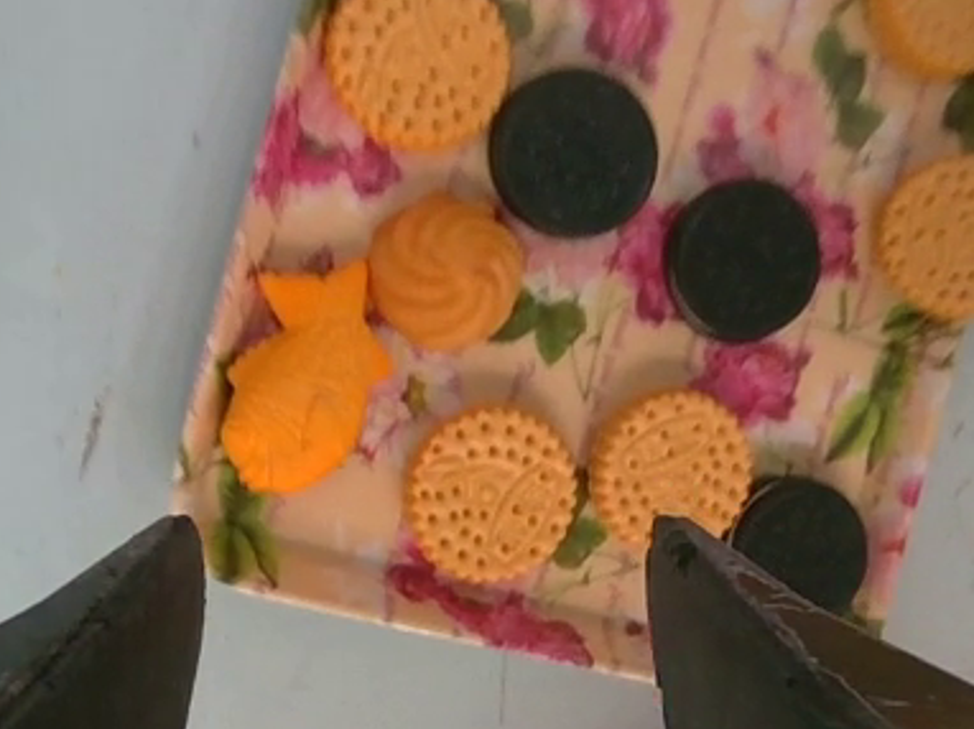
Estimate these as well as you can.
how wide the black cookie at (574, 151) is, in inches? ~1.8 inches.
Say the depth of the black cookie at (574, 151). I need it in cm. ~29.1 centimetres.
